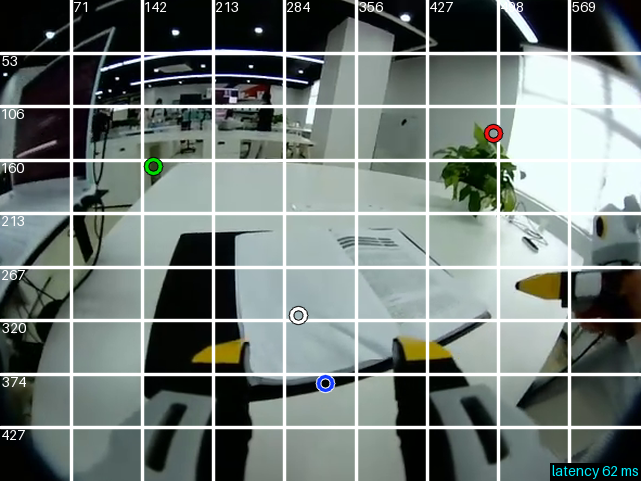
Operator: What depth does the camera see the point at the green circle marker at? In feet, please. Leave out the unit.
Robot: 7.9
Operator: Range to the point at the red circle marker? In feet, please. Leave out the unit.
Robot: 5.9
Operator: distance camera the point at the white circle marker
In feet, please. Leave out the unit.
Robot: 0.9
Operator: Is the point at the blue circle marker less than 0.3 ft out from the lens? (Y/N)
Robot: N
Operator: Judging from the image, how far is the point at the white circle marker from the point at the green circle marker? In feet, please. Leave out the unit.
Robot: 10.9
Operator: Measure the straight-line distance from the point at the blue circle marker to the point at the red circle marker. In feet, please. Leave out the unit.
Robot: 9.4
